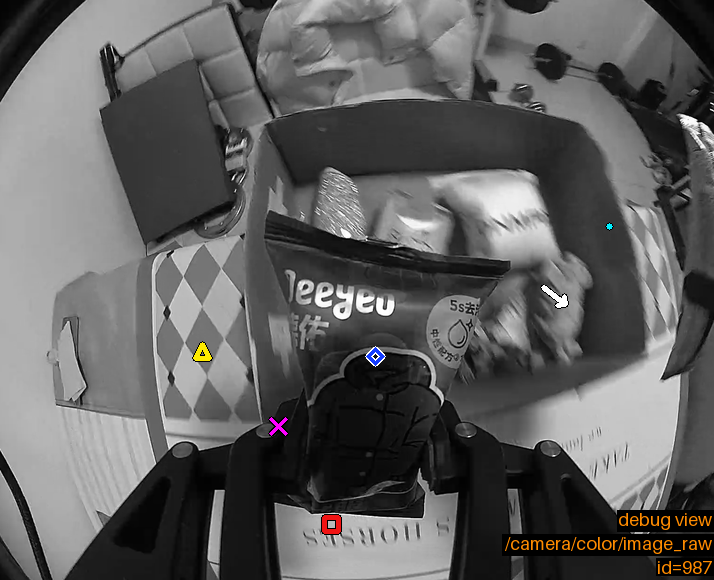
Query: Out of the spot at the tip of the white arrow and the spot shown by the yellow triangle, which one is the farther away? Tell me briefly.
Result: It's the spot shown by the yellow triangle.
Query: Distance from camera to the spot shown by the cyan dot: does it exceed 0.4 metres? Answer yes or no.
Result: No
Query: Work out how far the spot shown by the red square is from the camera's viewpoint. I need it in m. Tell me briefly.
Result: That's 0.247 metres.
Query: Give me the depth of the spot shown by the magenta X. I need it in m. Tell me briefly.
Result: About 0.077 metres from the camera.
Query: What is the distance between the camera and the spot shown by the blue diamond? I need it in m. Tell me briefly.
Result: Its depth is about 0.067 metres.
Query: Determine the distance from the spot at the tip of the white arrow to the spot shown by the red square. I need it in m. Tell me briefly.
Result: Straight line: 0.346 metres.
